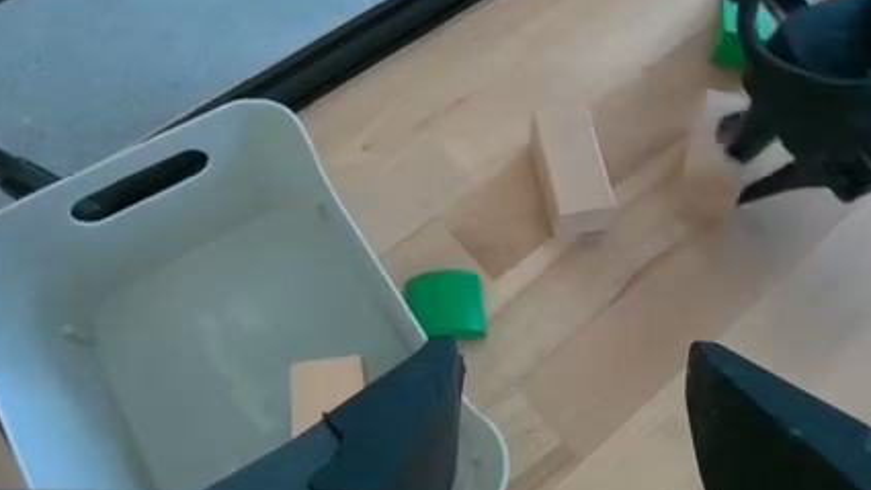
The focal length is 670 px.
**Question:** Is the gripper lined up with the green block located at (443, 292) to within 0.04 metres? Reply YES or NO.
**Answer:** NO

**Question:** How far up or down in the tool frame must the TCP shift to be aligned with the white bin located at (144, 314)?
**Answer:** The gripper's vertical error to the white bin located at (144, 314), expressed in its own frame, is 0.078 metres down.

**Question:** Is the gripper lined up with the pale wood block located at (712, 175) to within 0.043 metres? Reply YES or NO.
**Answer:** NO

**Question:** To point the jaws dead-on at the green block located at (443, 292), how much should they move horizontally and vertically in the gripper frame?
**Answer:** The sideways and vertical offset from the gripper's axis to the green block located at (443, 292) is 0.046 metres left and 0.069 metres down.

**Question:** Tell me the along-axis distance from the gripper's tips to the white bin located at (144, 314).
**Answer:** 0.191 metres more.

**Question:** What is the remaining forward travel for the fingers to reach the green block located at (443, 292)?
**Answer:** 0.197 metres or so.

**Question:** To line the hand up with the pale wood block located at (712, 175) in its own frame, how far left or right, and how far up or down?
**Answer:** The alignment correction needed for the pale wood block located at (712, 175) in the gripper's own frame is 0.093 metres right and 0.024 metres down.

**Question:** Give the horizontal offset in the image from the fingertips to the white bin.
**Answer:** Around 0.189 metres left.

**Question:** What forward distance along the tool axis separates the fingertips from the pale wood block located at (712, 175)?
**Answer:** The pale wood block located at (712, 175) is 0.252 metres ahead.

